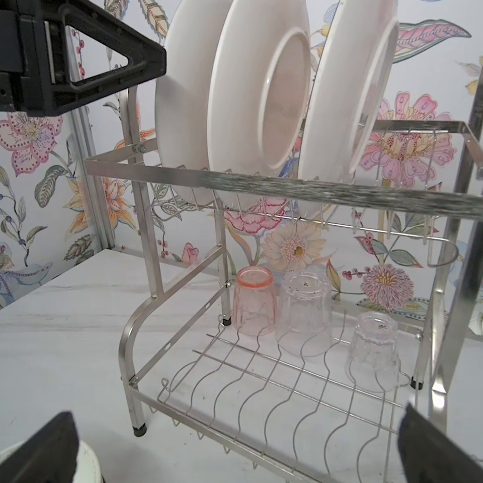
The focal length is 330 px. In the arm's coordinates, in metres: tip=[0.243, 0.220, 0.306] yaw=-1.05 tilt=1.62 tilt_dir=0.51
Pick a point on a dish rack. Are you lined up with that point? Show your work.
Dish rack: at (284, 188)
Spot straight below the gripper: below the picture
Gap right in the picture ≈ 0.037 m
Gap up in the picture ≈ 0.135 m
Picture right, in the arm's axes = (cos(yaw), sin(yaw)) = (cos(-1.05), sin(-1.05)) = (0.498, -0.867)
Picture up, in the arm's axes = (-sin(yaw), cos(yaw)) = (0.867, 0.498)
Move = gap right × picture right + gap up × picture up = 0.037 × (0.498, -0.867) + 0.135 × (0.867, 0.498) = (0.135, 0.035) m
New position = tip + move = (0.243, 0.220) + (0.135, 0.035) = (0.378, 0.255) m
Length of the move = √(0.135² + 0.035²) = 0.139 m
Lined up (within 0.02 m)? 0.139 ≥ 0.02, so no
